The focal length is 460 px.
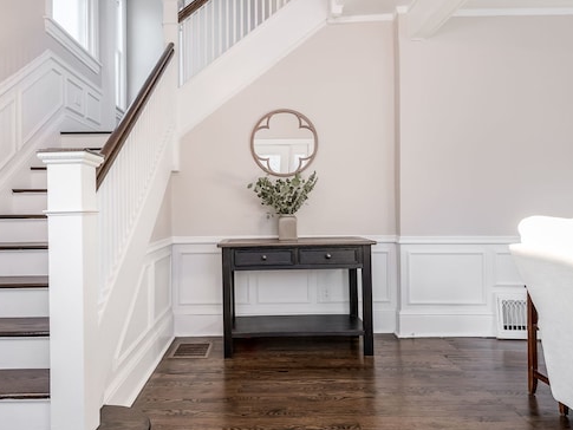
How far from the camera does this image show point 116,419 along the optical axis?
182cm

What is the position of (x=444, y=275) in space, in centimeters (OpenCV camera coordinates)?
(128, 50, 382)

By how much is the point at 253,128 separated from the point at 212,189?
2.05ft

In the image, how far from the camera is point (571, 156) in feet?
12.7

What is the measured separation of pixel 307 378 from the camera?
280cm

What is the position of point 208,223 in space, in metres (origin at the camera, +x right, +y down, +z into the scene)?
(-0.66, 0.08, 3.80)

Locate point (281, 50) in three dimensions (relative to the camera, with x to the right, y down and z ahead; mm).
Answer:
(-45, -1379, 3814)

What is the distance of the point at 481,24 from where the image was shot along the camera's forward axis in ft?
12.6

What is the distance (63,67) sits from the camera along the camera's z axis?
379cm

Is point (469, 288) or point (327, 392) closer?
point (327, 392)

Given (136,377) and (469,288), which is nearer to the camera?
(136,377)

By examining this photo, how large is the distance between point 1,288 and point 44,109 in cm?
178

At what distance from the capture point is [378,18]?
152 inches

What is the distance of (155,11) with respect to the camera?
6343 millimetres

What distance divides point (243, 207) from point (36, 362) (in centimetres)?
212

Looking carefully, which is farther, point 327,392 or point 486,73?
point 486,73

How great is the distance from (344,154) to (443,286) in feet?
4.43

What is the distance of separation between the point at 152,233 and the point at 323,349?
1518 millimetres

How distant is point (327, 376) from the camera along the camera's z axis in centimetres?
286

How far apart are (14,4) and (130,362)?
261 centimetres

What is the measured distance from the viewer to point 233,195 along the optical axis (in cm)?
382
